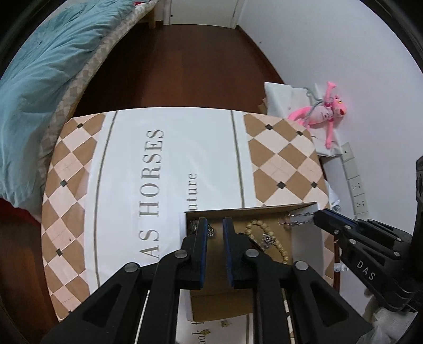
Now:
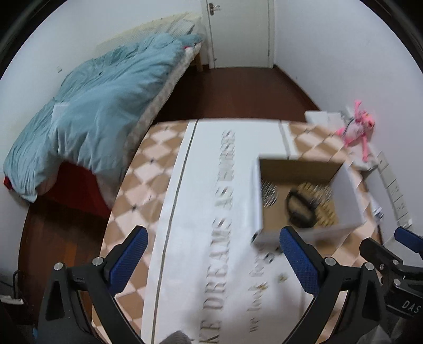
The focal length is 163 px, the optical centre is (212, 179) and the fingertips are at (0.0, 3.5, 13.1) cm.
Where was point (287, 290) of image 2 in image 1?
[233, 331]
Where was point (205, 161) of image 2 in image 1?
[123, 182]
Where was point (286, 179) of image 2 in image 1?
[229, 216]
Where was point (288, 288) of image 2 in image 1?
[233, 330]
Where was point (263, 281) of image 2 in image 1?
[205, 328]
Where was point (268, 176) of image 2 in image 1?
[201, 216]
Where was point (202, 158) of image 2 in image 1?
[119, 176]
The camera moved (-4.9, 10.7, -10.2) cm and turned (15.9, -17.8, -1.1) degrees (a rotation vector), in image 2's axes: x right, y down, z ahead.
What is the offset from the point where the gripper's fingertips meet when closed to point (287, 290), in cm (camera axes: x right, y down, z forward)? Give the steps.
Same point in image 1: (233, 331)
Lens distortion: too large to triangulate
Depth by eye ≈ 18.5 cm
Right of the camera ≈ 11.4 cm
Down from the camera ≈ 16.7 cm
Offset = (right, down, depth) - fingertips = (11.4, 16.7, 18.5) - (0.0, 3.5, 13.1) = (11.4, 13.2, 5.4) cm
Would closing now pinch that exact spot? no
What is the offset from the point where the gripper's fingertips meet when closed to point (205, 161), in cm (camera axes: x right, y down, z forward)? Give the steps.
Same point in image 1: (123, 182)
Lens distortion: significant, but it mostly cancels in the depth
Without the rotation = (123, 182) rotated by (-15.9, 17.8, 1.1) degrees = (178, 225)
Shift in y = 225 - 161 = 64 px
Pixels from centre = 225 - 179 = 46 px
Depth = (focal length × move down - pixels from centre × move ahead) / shift = (163 × 10.7 - 46 × (-10.2)) / 64 = (1744.1 - (-469.2)) / 64 = 2213.3 / 64 = 34.6 cm
Right of the camera = (x - centre x) × depth / focal length = (205 - 212) × 34.6 / 163 = -1.5 cm
Down from the camera = (y - centre y) × depth / focal length = (161 - 179) × 34.6 / 163 = -3.8 cm
Offset = (right, down, depth) - fingertips = (-1.5, -3.8, 34.6) - (0.0, 3.5, 13.1) = (-1.5, -7.3, 21.5) cm
Would closing now pinch that exact spot? no
